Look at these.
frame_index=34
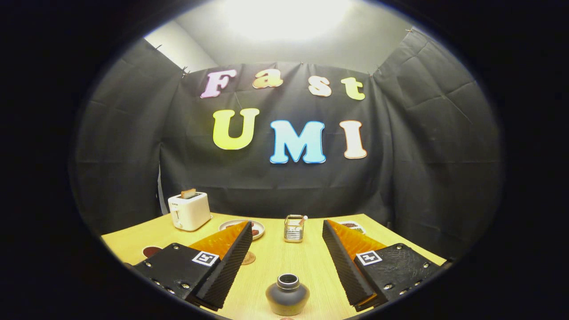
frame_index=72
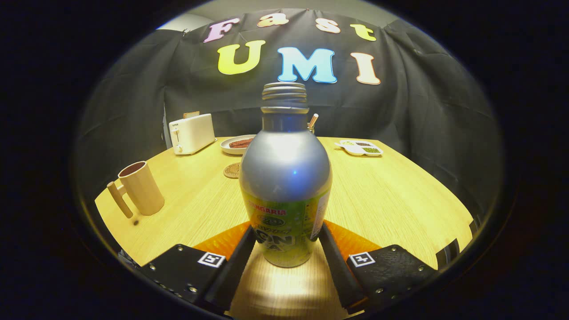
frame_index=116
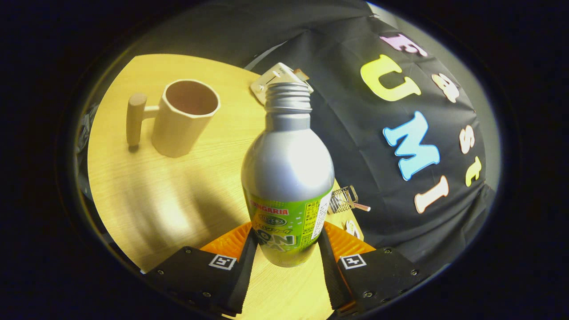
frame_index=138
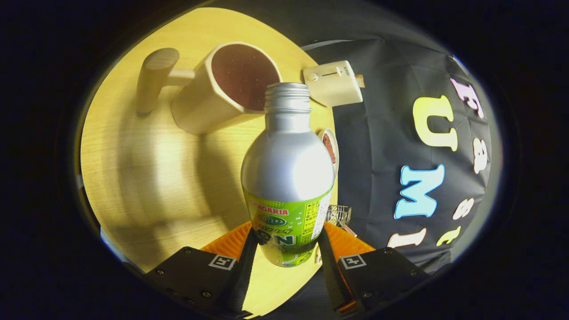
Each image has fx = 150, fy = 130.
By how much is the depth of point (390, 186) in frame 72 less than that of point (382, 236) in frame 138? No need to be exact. 0.36 m
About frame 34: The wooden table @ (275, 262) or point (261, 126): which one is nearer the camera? The wooden table @ (275, 262)
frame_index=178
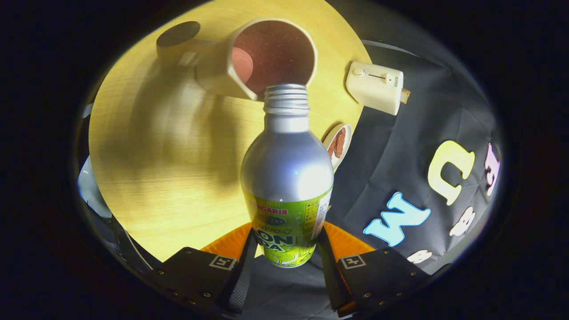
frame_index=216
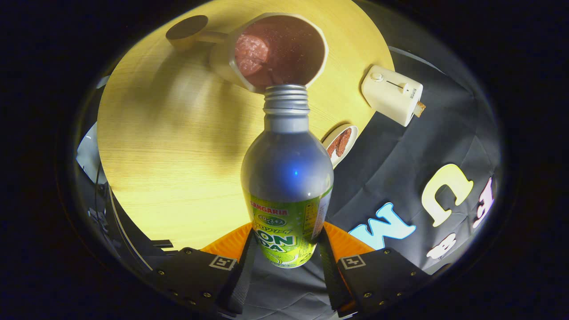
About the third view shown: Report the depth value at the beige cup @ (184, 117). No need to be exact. Roughly 0.13 m
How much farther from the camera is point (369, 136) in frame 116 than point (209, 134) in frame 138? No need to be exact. 0.46 m
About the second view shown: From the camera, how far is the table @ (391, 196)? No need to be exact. Roughly 0.22 m
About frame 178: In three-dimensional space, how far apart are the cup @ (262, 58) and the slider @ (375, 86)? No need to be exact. Roughly 0.31 m
